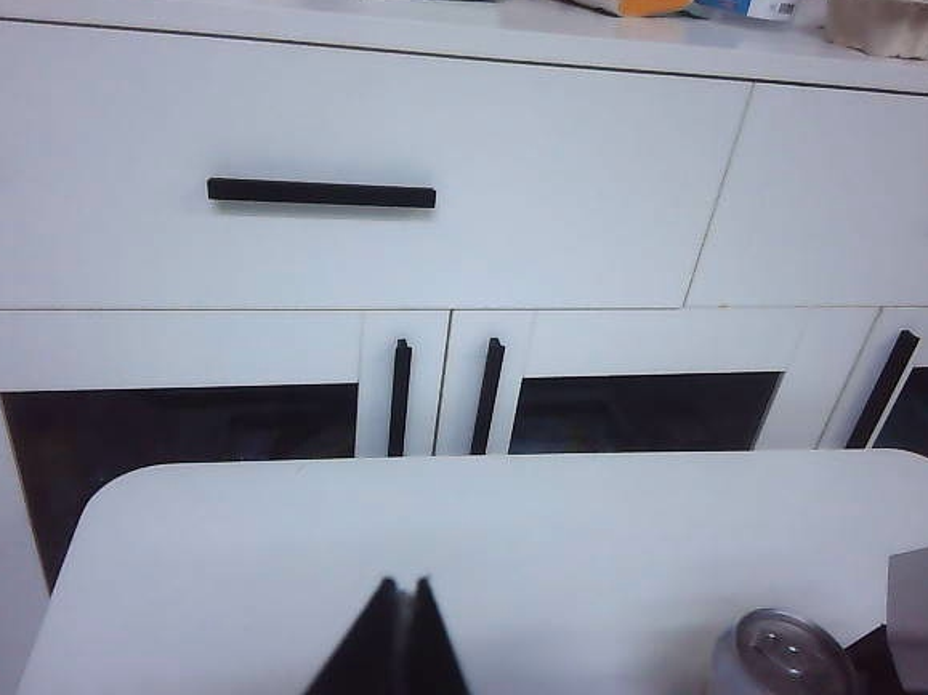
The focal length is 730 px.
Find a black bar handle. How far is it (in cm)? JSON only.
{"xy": [225, 189], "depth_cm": 47.1}
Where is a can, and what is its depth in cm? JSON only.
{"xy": [776, 654], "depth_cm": 34.3}
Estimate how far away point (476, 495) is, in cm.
56.6
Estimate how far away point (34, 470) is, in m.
0.569
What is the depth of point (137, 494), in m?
0.526
